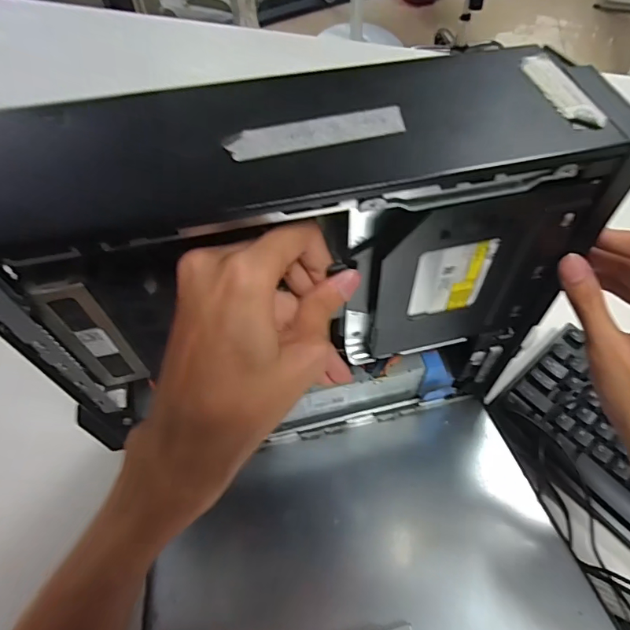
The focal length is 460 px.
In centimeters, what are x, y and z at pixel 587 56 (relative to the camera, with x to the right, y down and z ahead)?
(127.4, -120.0, 206.9)

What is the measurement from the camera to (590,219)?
23.8 cm

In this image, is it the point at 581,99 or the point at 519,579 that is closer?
the point at 581,99

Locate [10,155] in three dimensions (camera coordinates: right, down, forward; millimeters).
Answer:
(-127, -67, 206)

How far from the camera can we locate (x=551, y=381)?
0.417m

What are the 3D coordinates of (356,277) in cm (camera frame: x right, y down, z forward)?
(2.4, -2.1, 25.3)

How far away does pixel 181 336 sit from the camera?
20.2 centimetres

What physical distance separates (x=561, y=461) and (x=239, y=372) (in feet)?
1.042

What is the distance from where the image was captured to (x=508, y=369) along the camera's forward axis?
1.538 ft

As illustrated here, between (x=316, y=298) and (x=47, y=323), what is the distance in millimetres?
134

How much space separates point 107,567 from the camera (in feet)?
0.714

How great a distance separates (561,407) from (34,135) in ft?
1.409

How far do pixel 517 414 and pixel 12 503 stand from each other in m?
0.458

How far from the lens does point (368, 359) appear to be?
12.90 inches

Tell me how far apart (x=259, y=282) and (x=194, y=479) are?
9.1 centimetres

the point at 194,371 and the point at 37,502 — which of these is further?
the point at 37,502

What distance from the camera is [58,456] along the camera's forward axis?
1.520 feet

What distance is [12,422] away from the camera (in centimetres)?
42.1

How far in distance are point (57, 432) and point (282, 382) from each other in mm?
351

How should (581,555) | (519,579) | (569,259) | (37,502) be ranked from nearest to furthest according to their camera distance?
(569,259) < (519,579) < (581,555) < (37,502)

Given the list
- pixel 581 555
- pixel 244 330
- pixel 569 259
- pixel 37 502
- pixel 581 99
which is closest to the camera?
pixel 244 330

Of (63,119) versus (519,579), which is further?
(519,579)

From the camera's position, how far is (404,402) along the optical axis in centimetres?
41.9
